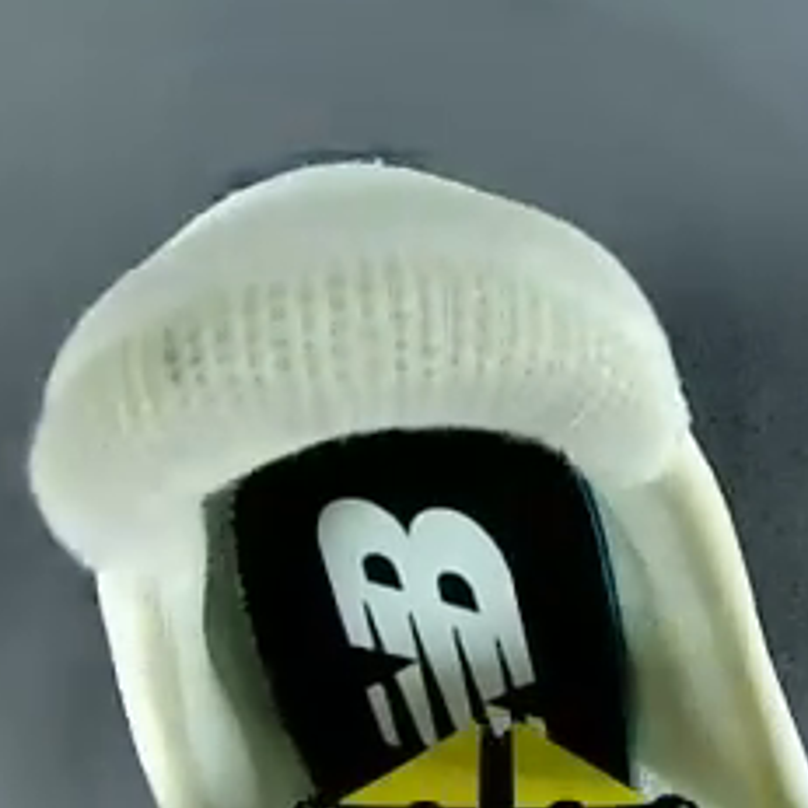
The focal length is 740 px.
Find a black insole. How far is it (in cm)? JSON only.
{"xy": [421, 568], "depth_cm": 12.6}
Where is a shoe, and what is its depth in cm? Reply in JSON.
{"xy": [365, 456], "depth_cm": 12.3}
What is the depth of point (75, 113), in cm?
13.3
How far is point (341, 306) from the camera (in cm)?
8.8
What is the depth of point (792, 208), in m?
0.167
